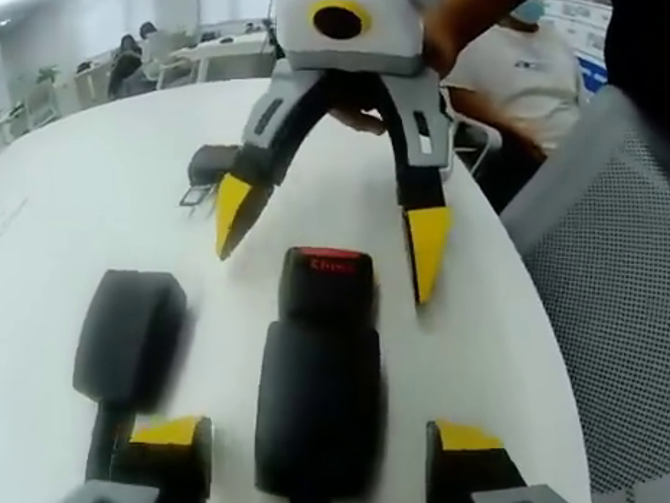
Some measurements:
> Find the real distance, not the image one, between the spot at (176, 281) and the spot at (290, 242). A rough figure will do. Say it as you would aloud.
eighty-five millimetres
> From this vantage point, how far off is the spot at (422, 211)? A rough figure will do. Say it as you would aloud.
one hundred fifty-three millimetres
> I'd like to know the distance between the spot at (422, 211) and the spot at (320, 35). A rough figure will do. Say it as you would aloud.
one hundred nine millimetres
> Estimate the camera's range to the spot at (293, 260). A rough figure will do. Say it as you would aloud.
one hundred fifty-nine millimetres
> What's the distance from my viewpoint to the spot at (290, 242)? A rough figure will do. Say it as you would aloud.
two hundred ten millimetres
